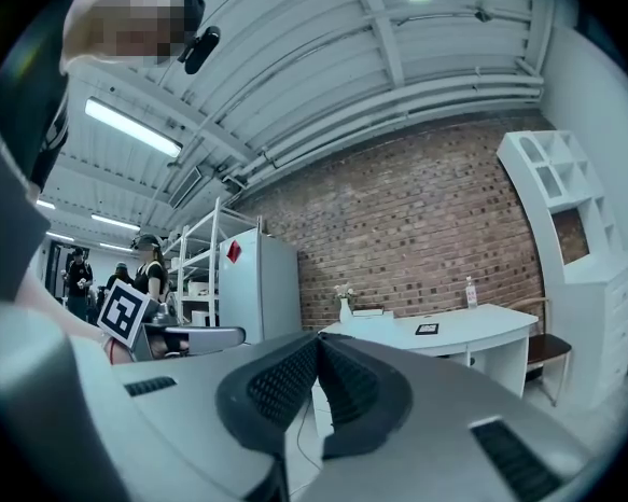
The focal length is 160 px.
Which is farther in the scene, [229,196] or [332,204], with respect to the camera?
[229,196]

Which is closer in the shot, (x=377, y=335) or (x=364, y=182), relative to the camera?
(x=377, y=335)

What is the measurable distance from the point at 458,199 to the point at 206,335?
1647 millimetres

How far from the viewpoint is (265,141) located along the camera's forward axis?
1.852 metres

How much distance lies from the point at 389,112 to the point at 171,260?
3707 millimetres

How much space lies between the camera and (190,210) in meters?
2.604

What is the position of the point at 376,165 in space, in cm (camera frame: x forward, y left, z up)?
(143.5, -61.7, 85.1)

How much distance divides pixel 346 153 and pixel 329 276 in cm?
135.5

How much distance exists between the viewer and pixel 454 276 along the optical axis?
0.977 metres

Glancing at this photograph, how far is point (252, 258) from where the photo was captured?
1.156 metres

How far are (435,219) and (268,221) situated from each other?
1821 mm

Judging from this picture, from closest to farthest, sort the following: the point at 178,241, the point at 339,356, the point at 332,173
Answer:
1. the point at 339,356
2. the point at 332,173
3. the point at 178,241

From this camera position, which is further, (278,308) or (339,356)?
(278,308)

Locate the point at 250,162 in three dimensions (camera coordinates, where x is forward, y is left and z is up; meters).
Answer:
(1.917, 0.846, 1.178)

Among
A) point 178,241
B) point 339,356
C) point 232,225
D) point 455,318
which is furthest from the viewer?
point 178,241

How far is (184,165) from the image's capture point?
193.1 cm

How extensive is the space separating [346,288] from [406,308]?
505mm

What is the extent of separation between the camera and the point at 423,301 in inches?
41.73

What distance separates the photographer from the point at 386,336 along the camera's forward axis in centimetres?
77.8

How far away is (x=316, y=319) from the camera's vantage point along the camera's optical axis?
1.474 metres

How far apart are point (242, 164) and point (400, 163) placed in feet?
6.147

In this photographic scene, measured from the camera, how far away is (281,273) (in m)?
1.366

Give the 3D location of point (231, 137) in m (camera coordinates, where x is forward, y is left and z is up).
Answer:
(1.648, 1.037, 1.412)
